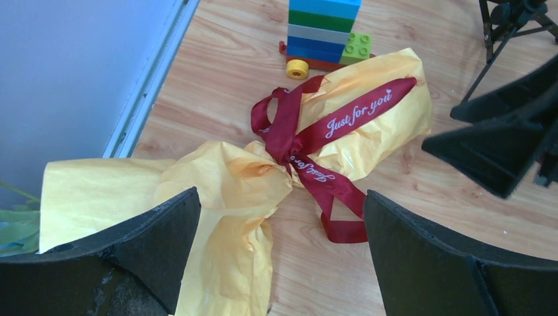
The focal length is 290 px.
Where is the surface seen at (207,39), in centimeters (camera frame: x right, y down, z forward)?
(-10.2, -16.2, 37.6)

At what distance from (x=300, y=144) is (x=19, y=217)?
0.291 m

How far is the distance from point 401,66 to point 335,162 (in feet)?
0.375

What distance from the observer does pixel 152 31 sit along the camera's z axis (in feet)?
1.329

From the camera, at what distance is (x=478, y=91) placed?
1.210 ft

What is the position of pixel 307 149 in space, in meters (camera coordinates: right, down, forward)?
(0.023, -0.012, 0.286)

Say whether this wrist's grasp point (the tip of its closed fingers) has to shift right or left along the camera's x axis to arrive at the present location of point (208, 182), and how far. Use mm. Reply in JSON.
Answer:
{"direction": "left", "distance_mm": 52}

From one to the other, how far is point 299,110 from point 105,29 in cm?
24.4

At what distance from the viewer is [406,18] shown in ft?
1.273

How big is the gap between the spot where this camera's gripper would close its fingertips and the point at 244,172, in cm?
9.9

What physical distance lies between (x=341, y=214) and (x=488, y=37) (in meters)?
0.303

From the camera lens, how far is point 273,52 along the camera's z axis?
14.71 inches

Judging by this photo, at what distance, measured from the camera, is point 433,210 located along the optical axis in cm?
33.6

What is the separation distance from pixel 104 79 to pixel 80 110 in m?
0.049

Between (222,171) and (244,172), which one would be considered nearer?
(222,171)

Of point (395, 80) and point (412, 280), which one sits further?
point (395, 80)

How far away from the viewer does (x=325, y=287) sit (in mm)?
317

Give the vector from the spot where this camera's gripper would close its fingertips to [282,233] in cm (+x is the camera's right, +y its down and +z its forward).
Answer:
(0.0, 6.6, 17.8)

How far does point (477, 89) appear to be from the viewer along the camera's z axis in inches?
14.55

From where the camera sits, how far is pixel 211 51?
372 mm

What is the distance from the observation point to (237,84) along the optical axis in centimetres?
36.3

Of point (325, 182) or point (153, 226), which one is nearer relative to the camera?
point (153, 226)

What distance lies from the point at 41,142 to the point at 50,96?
49mm

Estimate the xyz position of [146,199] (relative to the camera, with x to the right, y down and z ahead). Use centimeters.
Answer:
(-10.0, 2.8, 20.5)

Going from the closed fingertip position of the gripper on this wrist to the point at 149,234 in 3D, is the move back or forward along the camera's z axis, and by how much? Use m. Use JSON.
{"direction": "back", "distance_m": 0.059}

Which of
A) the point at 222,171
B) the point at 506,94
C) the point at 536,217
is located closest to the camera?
the point at 222,171

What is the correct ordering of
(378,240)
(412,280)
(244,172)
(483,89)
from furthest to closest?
(483,89)
(244,172)
(378,240)
(412,280)
